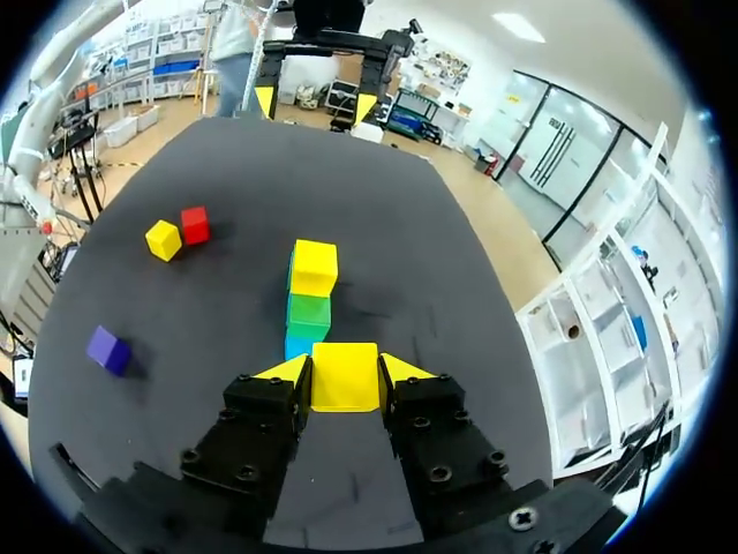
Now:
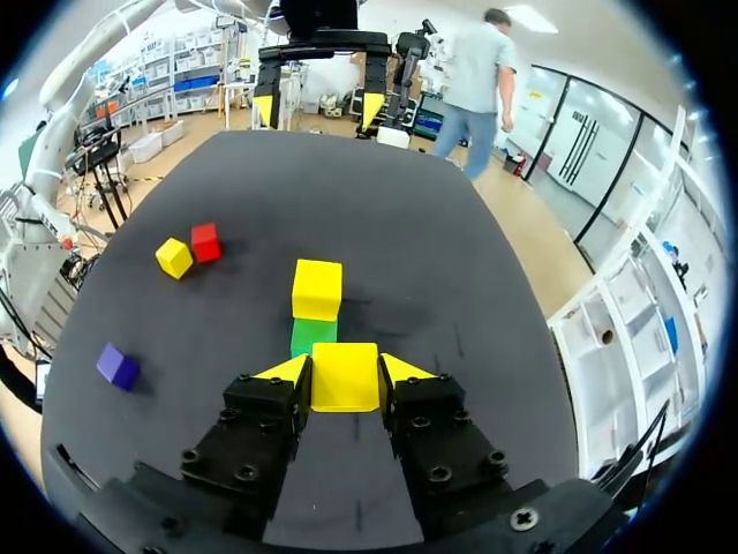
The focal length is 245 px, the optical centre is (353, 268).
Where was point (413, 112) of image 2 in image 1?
[388, 108]
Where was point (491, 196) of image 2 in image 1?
[461, 194]
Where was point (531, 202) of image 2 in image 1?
[500, 201]
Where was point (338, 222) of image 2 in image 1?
[322, 210]
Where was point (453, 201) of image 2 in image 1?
[429, 196]
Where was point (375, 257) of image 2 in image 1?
[358, 245]
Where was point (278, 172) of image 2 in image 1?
[263, 160]
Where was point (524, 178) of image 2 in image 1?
[494, 178]
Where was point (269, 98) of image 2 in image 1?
[269, 89]
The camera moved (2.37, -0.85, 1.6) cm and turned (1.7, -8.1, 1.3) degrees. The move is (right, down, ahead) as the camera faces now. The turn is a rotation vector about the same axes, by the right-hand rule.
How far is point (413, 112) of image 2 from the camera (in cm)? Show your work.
Match in image 1: (388, 108)
Lens distortion: too large to triangulate
Estimated depth: about 292.8 cm
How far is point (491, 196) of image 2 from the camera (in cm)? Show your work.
Match in image 1: (461, 194)
Lens distortion: too large to triangulate
Estimated depth: about 237.5 cm
